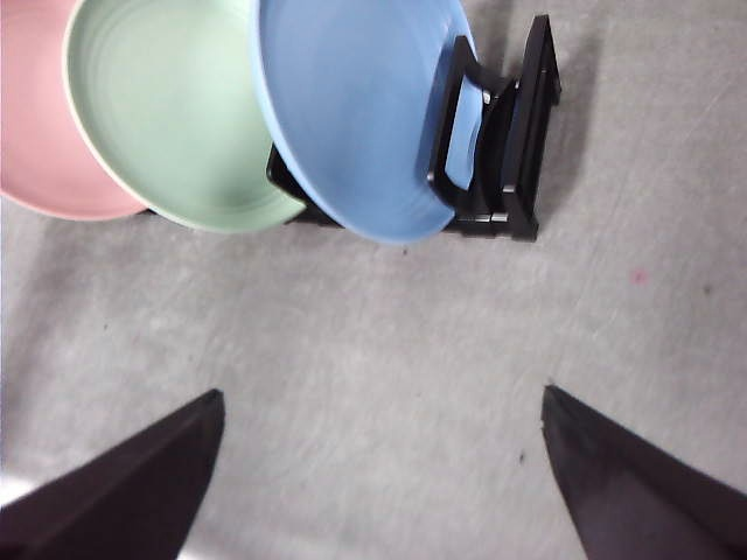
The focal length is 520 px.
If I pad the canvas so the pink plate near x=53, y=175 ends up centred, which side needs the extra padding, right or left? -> left
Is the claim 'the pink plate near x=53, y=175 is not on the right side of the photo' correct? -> yes
